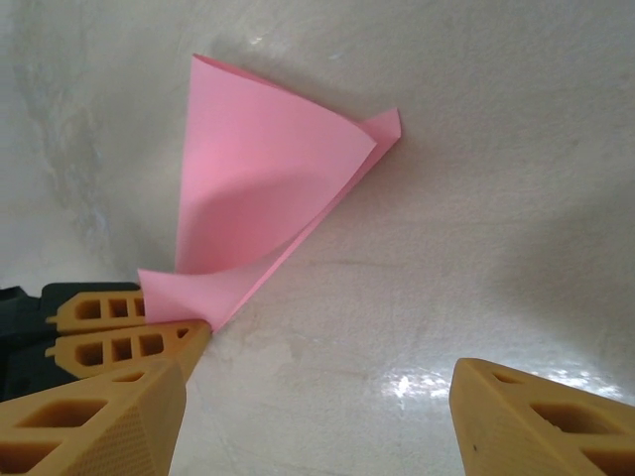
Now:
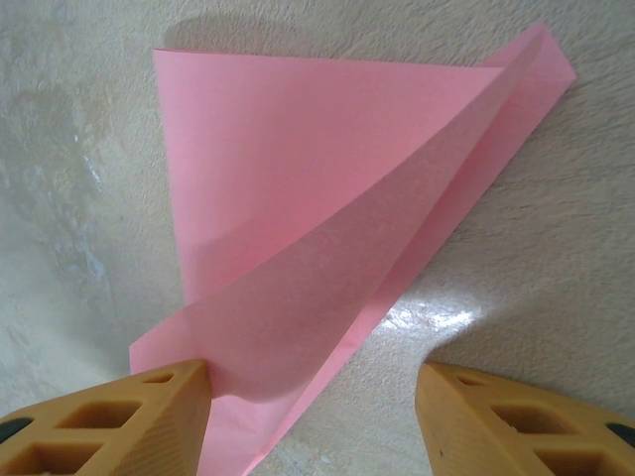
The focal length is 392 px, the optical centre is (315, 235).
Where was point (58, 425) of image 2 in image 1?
on the gripper
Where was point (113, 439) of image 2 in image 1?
on the gripper
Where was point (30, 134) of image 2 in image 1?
[69, 144]
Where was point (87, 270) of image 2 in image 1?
[96, 227]
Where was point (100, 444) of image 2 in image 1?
on the gripper
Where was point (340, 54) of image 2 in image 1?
[179, 41]
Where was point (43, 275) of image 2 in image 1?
[73, 249]
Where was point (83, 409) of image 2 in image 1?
on the gripper
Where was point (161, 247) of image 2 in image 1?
[129, 184]
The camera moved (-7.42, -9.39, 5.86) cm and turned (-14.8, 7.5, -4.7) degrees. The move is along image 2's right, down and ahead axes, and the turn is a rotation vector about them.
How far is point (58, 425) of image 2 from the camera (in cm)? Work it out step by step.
Match in image 1: it moves with the camera, so can't triangulate
Estimated depth ≈ 6.3 cm
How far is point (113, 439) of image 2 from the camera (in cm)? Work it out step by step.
Match in image 1: it moves with the camera, so can't triangulate
Estimated depth ≈ 5.9 cm
